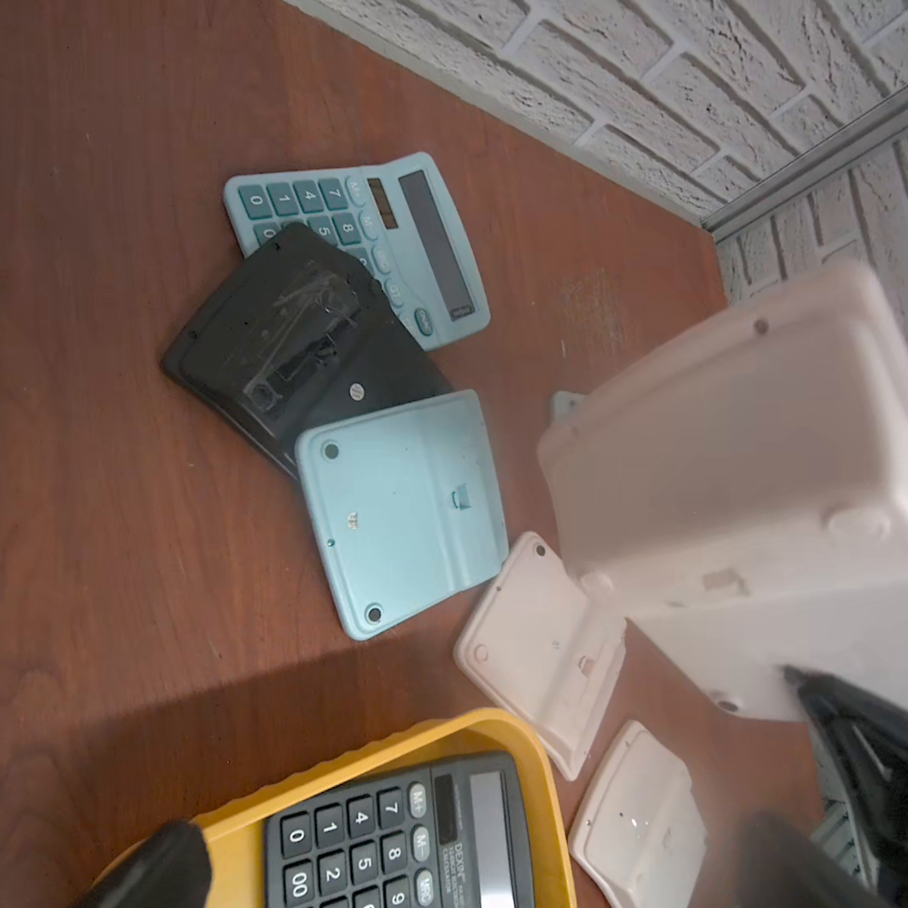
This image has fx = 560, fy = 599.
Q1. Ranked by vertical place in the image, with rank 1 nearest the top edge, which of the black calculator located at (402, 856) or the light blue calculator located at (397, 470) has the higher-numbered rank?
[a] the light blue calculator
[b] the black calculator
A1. [b] the black calculator

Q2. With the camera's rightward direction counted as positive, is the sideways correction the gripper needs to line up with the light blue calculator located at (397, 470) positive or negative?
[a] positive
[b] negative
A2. [b] negative

